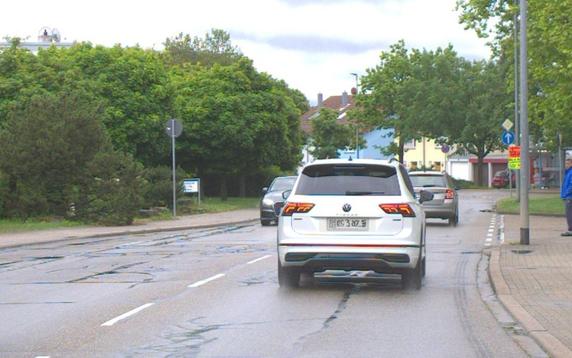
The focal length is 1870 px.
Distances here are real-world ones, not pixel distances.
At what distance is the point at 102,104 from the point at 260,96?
21921mm

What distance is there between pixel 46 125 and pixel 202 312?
31.9 metres

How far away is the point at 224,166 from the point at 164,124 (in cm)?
1186

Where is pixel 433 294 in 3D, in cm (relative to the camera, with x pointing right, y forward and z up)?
(176, 2253, -138)

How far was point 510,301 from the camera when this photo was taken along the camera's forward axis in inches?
851

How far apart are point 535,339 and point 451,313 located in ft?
9.44

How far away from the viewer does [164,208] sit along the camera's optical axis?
55.7 m

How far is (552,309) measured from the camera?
66.5ft

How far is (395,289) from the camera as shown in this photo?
2360 centimetres

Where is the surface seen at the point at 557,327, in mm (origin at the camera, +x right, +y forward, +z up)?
(2570, 17864, -1401)

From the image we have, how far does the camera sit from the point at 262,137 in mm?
72794

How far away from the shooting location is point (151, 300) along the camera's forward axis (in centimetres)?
2133

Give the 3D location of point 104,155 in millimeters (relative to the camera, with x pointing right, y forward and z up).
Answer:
(-5046, 51908, 654)

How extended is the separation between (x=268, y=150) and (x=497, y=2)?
10682 mm

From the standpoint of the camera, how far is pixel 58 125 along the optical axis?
5097 centimetres

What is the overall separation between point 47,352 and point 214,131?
56.8 metres

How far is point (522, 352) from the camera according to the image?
1561 centimetres

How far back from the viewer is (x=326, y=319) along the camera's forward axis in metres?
19.0
